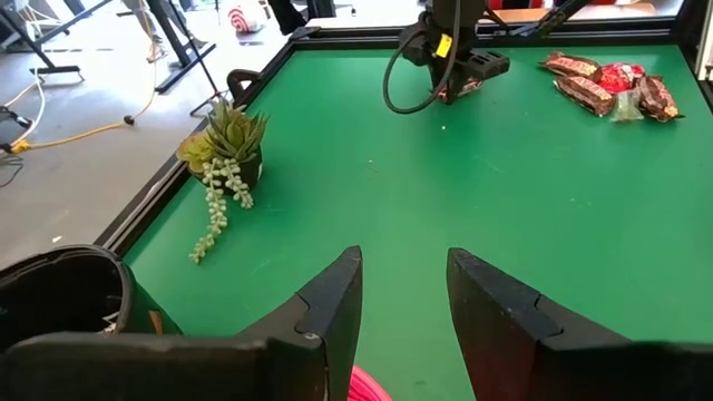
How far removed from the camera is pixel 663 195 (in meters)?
0.40

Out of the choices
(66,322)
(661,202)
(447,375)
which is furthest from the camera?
(661,202)

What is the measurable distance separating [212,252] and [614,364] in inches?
18.43

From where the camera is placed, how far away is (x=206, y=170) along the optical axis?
0.46 meters

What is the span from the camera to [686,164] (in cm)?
42.3

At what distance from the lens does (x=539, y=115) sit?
1.724 ft

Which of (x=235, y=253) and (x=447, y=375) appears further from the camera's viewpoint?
(x=235, y=253)

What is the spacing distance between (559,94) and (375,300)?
1.426 ft

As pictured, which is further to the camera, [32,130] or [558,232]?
[32,130]

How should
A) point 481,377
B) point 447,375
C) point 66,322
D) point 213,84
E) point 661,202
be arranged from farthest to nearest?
point 213,84, point 661,202, point 66,322, point 447,375, point 481,377

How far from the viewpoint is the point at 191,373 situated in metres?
0.04

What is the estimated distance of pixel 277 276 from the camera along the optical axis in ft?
1.36

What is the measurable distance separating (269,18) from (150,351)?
12.014 ft

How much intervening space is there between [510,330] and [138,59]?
3837 millimetres

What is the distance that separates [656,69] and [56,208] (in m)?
2.55

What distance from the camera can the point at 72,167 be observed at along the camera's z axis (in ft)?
7.19

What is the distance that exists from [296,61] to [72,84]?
10.732 feet

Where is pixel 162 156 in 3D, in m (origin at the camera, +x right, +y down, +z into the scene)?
(-1.165, -0.279, 2.114)

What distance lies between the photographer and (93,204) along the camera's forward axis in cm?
192.5

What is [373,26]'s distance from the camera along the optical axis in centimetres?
78.4

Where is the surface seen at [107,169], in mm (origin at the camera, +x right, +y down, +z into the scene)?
(-1494, -201, 2115)

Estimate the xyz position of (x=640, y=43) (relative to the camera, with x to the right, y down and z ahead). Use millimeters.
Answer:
(473, -270, 602)

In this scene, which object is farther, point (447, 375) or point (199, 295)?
point (199, 295)
